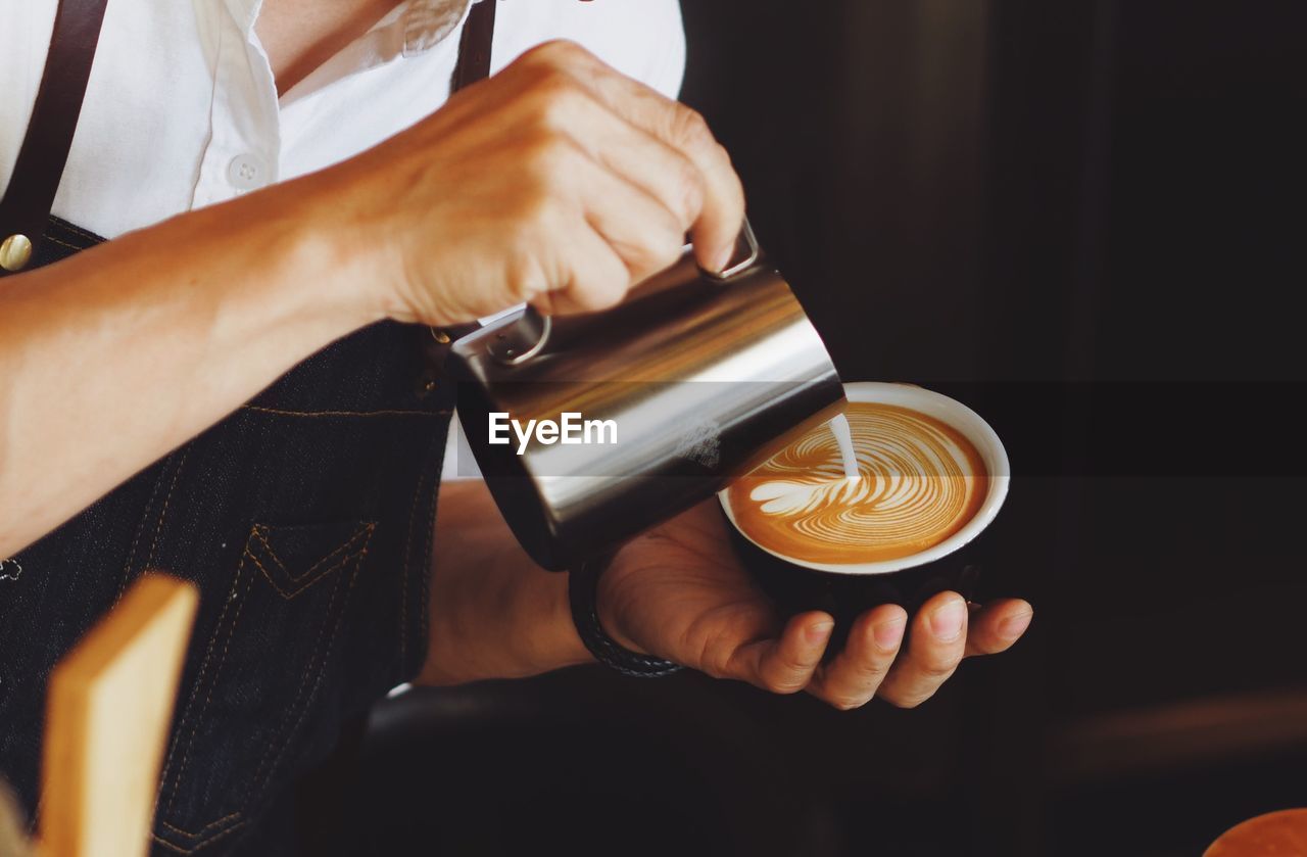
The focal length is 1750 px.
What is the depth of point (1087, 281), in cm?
78.0
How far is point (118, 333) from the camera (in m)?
0.448
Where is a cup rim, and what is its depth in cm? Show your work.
Position in the image: (948, 418)
Edges: (785, 562), (989, 425)
Size in pixels = sqrt((989 - 785)^2 + (562 - 425)^2) = 246 px
Physical size ≈ 8.1 cm
Depth = focal length * physical size / size in pixels = 1750 * 8.1 / 246 = 57.6 cm
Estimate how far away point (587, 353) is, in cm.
49.3
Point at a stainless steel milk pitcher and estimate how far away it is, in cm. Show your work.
Position in the image: (638, 400)
Edges: (481, 467), (815, 330)
Size in pixels = sqrt((815 - 481)^2 + (467 - 330)^2) = 361 px
Physical size ≈ 10.3 cm
Depth = focal length * physical size / size in pixels = 1750 * 10.3 / 361 = 49.9 cm
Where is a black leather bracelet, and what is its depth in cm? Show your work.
Position in the image: (596, 631)
Edges: (570, 572), (643, 678)
Size in pixels = sqrt((643 - 570)^2 + (678 - 572)^2) = 129 px
Physical size ≈ 4.5 cm
Depth = focal length * physical size / size in pixels = 1750 * 4.5 / 129 = 61.0 cm
